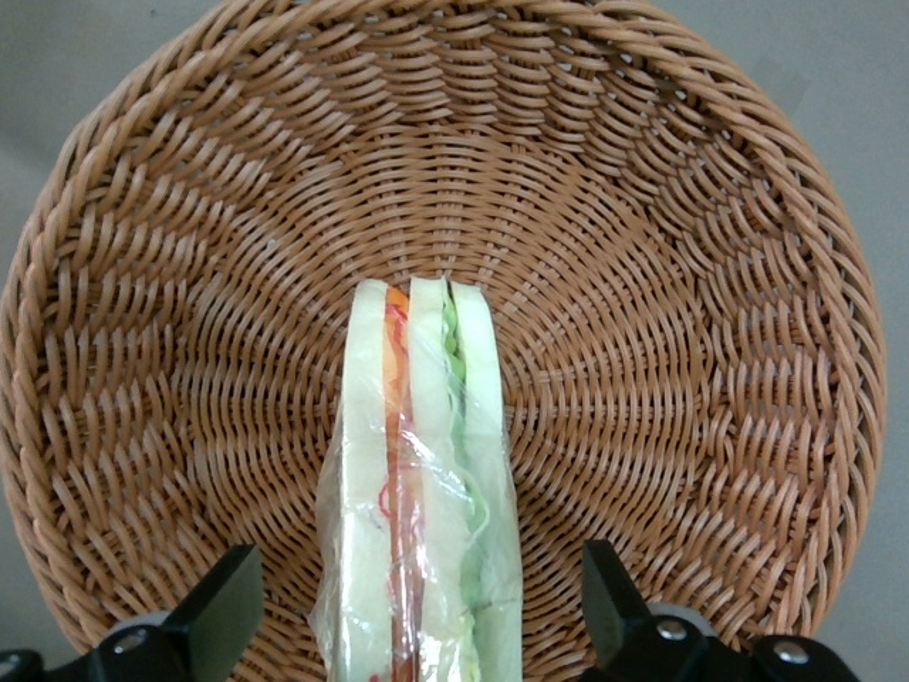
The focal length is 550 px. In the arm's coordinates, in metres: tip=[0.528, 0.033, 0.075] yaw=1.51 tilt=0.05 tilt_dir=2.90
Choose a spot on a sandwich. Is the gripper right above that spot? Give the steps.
Sandwich: at (421, 482)
Going straight down, the gripper lands at: (417, 525)
Error right in the picture ≈ 0.001 m
Error up in the picture ≈ 0.016 m
Picture right, in the arm's axes = (cos(yaw), sin(yaw)) = (cos(1.51), sin(1.51)) = (0.061, 0.998)
Picture up, in the arm's axes = (-sin(yaw), cos(yaw)) = (-0.998, 0.061)
Move = error right × picture right + error up × picture up = 0.001 × (0.061, 0.998) + 0.016 × (-0.998, 0.061) = (-0.016, 0.002) m
Target = tip + move = (0.528, 0.033) + (-0.016, 0.002) = (0.512, 0.035) m
Distance to move = √((-0.016)² + 0.002²) = 0.016 m
Lined up (within 0.02 m)? 0.016 < 0.02, so yes
